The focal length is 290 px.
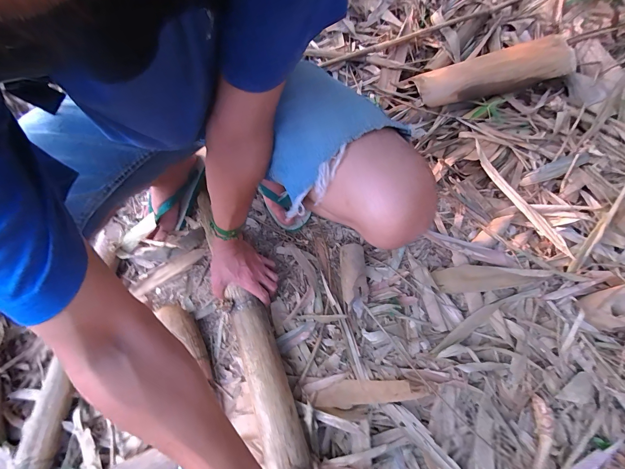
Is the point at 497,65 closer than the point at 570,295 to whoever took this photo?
No

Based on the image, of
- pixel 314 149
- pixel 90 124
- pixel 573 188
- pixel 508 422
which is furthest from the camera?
pixel 573 188

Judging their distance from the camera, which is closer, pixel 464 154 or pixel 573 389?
pixel 573 389

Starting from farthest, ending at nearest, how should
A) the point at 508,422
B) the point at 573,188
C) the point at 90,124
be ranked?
1. the point at 573,188
2. the point at 508,422
3. the point at 90,124

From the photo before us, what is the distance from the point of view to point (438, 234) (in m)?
0.632

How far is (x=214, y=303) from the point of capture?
0.608 meters

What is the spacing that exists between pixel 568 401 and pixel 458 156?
549 millimetres

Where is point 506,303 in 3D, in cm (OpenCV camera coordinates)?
(39.0, 14.0, 59.2)

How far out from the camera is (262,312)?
1.822 ft

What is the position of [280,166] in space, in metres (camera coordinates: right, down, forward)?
(-0.041, -0.088, 0.384)

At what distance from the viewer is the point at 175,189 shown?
0.679 meters

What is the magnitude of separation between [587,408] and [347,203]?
589 mm

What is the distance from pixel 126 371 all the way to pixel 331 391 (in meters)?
0.368

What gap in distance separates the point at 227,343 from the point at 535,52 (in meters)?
1.016

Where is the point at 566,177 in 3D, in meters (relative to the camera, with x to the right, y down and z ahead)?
(0.588, -0.133, 0.681)

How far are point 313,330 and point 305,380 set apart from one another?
89 mm

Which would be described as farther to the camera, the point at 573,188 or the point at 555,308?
the point at 573,188

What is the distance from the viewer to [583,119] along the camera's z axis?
0.763 meters

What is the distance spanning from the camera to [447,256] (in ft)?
2.110

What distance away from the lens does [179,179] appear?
0.681m

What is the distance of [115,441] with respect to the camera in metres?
0.514

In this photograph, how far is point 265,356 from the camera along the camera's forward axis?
509mm

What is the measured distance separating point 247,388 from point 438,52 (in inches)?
39.00
